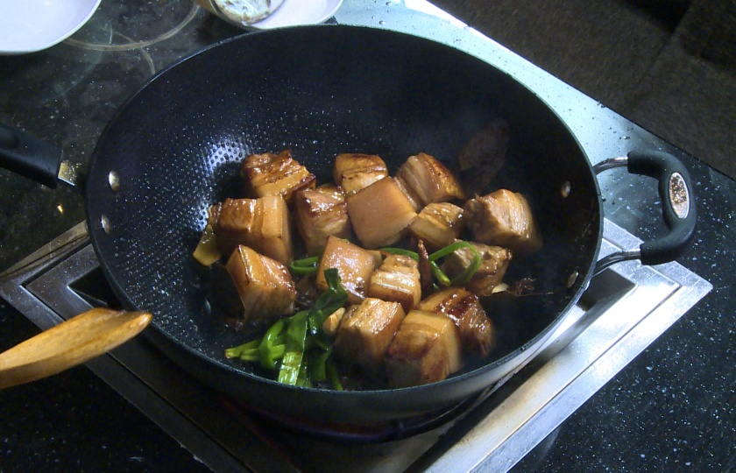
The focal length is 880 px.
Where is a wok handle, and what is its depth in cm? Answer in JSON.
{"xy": [670, 207], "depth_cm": 53.3}
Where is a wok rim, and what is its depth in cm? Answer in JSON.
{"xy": [330, 392], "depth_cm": 45.5}
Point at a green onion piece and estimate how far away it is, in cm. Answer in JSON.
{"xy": [293, 349], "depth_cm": 55.2}
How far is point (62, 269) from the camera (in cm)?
58.5
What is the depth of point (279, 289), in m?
0.567
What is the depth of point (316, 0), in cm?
77.0
